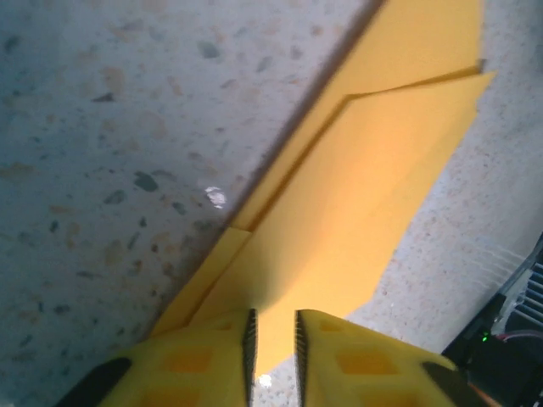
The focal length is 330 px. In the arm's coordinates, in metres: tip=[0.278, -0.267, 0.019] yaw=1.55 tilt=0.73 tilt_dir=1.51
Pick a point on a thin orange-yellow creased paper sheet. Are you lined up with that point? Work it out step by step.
Thin orange-yellow creased paper sheet: pixel (310, 242)
Going straight down, the gripper lands at: (260, 310)
Error right in the image ≈ 0.019 m
Error up in the image ≈ 0.016 m
Image right, in the arm's axes = (cos(yaw), sin(yaw)) = (cos(1.55), sin(1.55)) = (0.021, 1.000)
Image up, in the arm's axes = (-sin(yaw), cos(yaw)) = (-1.000, 0.021)
Move = error right · image right + error up · image up = 0.019 · (0.021, 1.000) + 0.016 · (-1.000, 0.021) = (-0.016, 0.019) m
New position = tip + move = (0.278, -0.267) + (-0.016, 0.019) = (0.262, -0.248) m
Distance to move = √((-0.016)² + 0.019²) = 0.025 m
Lined up (within 0.02 m)? 0.025 ≥ 0.02, so no
